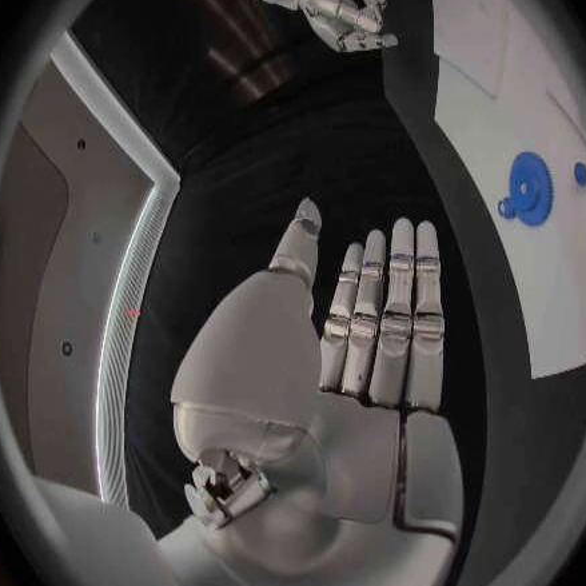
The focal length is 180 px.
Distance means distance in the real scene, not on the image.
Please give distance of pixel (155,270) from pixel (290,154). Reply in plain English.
About 141 cm.

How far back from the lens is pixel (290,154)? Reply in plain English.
I'd say 108 cm.

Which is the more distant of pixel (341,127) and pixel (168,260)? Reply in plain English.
I think pixel (168,260).

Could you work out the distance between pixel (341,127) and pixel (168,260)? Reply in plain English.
Estimated: 156 cm.

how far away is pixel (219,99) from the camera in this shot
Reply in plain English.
About 106 cm.

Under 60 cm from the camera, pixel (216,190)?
no

